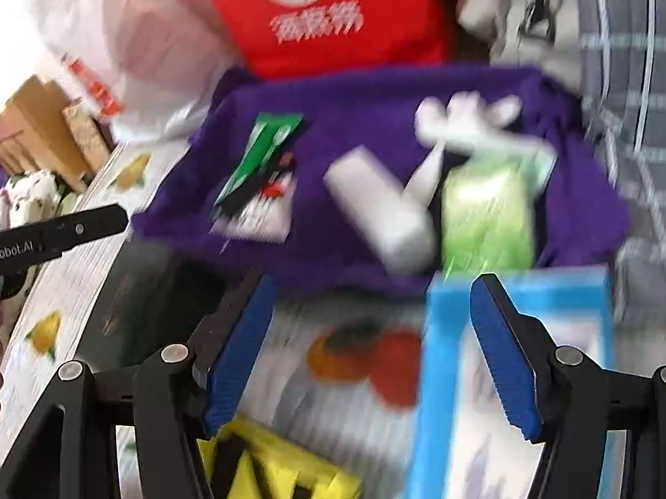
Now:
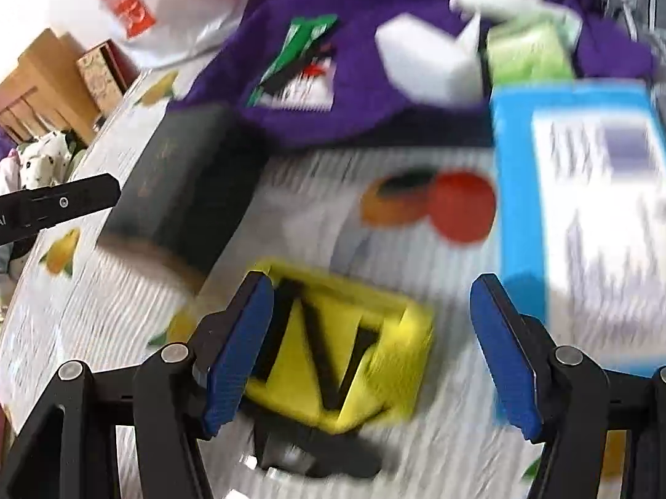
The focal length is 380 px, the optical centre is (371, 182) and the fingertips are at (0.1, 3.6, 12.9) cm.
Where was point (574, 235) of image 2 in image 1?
[479, 462]
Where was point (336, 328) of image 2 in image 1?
[277, 478]
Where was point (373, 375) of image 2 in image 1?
out of view
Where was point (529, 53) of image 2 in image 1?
[485, 214]
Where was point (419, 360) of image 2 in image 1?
out of view
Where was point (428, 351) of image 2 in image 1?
out of view
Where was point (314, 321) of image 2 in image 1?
[259, 469]
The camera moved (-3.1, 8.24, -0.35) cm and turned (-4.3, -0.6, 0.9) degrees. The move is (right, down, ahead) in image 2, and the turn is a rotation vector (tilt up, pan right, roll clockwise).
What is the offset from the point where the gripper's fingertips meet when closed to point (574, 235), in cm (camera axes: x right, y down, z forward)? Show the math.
In image 1: (479, 462)
Lens distortion: too large to triangulate
Estimated depth ≈ 13.0 cm
Right of the camera ≈ 7.8 cm
Down from the camera ≈ 2.0 cm
From the fingertips = (right, down, depth) − fingertips = (7.8, 2.0, 13.0) − (0.1, 3.6, 12.9) = (7.7, -1.6, 0.1) cm
Between the fingers? no
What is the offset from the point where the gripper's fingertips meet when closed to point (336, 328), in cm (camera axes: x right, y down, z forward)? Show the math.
In image 1: (277, 478)
Lens distortion: too large to triangulate
Estimated depth ≈ 17.5 cm
Right of the camera ≈ -1.7 cm
Down from the camera ≈ 7.1 cm
From the fingertips = (right, down, depth) − fingertips = (-1.7, 7.1, 17.5) − (0.1, 3.6, 12.9) = (-1.8, 3.5, 4.6) cm
Between the fingers? no
